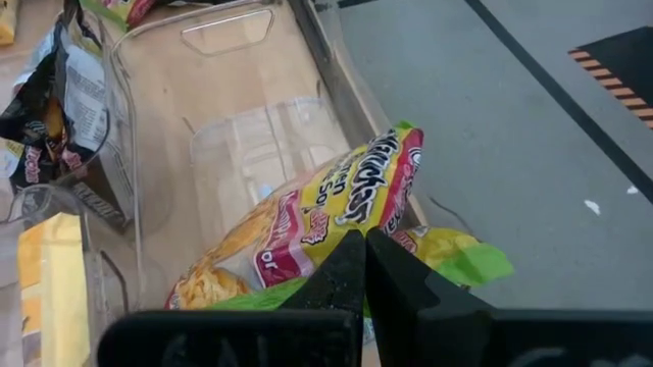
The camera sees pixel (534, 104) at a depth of 140.9 centimeters.
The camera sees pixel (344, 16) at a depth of 174.7 centimeters.
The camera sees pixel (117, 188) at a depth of 22.5 centimeters.
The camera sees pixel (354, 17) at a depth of 174.4 centimeters.
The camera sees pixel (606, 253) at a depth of 109.5 centimeters.
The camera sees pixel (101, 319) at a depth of 15.2 centimeters.
